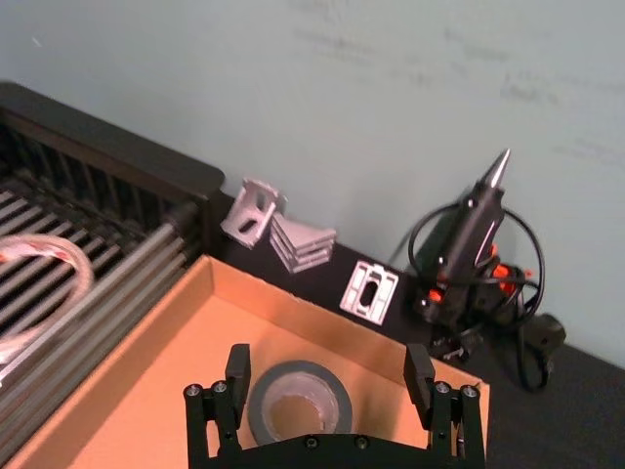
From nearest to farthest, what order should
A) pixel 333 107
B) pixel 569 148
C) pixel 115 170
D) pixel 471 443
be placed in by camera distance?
pixel 471 443, pixel 569 148, pixel 115 170, pixel 333 107

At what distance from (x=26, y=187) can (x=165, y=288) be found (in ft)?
0.60

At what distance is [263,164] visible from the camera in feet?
1.16

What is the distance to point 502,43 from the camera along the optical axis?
22.0 cm

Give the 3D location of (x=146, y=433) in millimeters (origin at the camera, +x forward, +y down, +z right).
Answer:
(218, 111, -96)

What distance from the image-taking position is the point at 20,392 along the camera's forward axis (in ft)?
0.56

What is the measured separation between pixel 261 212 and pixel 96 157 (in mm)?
139

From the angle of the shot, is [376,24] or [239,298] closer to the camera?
[376,24]

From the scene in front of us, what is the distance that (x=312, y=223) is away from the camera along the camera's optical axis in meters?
0.37

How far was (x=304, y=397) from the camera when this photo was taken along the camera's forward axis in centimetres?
24.5

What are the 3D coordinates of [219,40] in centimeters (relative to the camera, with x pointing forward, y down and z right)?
(29.7, -15.6, -7.5)

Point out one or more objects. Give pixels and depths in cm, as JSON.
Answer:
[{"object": "silver tape", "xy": [296, 401], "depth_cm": 24.4}]

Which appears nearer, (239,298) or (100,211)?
(239,298)

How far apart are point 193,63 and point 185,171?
4.88 inches

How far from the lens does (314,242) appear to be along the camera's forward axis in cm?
31.0

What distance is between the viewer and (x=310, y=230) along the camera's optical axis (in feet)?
1.02

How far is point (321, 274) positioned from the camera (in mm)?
325

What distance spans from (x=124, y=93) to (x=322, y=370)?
1.074 ft
